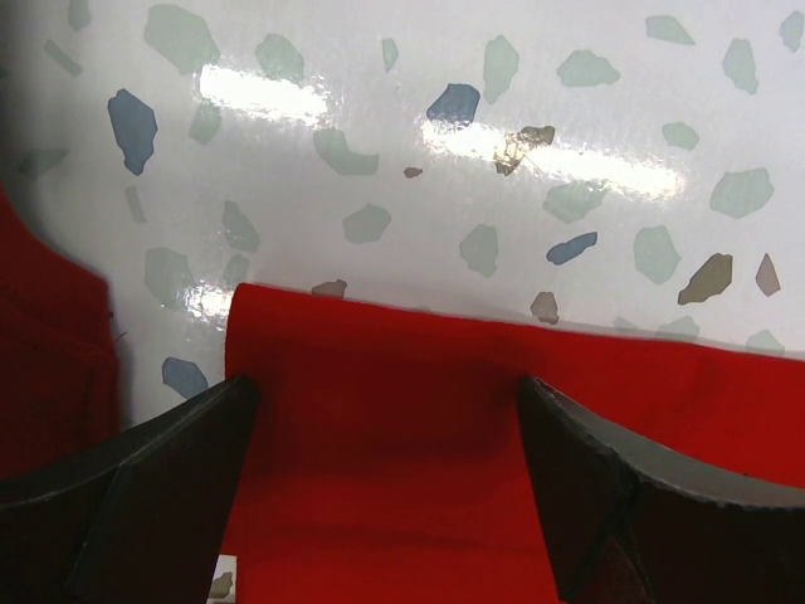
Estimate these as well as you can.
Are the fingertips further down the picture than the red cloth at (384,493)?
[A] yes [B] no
B
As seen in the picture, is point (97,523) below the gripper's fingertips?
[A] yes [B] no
A
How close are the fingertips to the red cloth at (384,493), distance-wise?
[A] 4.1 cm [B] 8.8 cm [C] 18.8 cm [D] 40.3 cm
A
